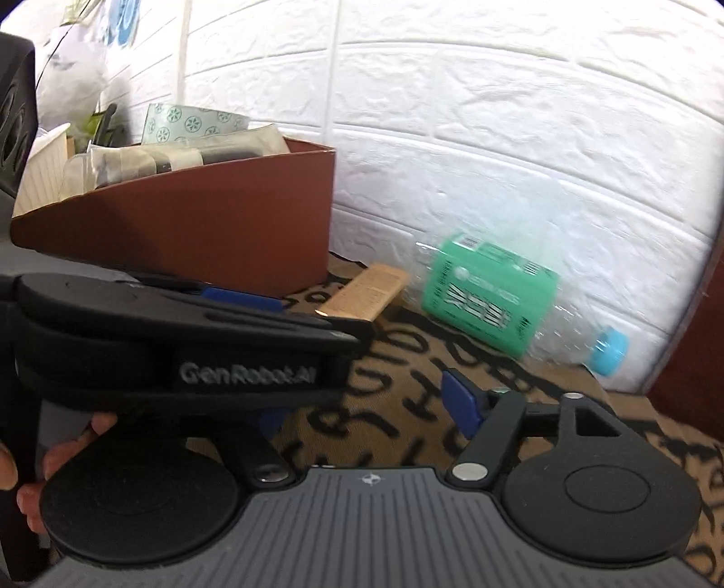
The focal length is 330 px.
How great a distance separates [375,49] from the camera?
0.718ft

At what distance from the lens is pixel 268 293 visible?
0.760 feet

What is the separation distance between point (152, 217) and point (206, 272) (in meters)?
0.05

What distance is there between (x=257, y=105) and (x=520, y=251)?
1.003 feet

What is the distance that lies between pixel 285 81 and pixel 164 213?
215 mm

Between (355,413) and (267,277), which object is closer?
(355,413)

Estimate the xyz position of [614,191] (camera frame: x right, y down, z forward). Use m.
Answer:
(0.151, -0.063, 0.163)

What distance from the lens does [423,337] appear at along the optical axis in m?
0.21

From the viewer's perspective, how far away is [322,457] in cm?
13.1

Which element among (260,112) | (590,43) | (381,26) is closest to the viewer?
(590,43)

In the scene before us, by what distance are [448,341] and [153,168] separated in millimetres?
203

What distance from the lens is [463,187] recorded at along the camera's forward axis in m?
0.23

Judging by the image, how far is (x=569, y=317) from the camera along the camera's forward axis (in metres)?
0.21

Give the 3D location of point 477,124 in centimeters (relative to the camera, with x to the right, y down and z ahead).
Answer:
(7.2, -11.4, 20.2)

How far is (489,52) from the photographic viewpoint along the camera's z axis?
174mm

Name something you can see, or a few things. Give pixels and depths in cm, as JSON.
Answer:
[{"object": "gold box", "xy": [367, 295], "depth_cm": 21.1}]

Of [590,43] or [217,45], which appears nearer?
[590,43]

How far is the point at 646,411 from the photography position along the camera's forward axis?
0.15m
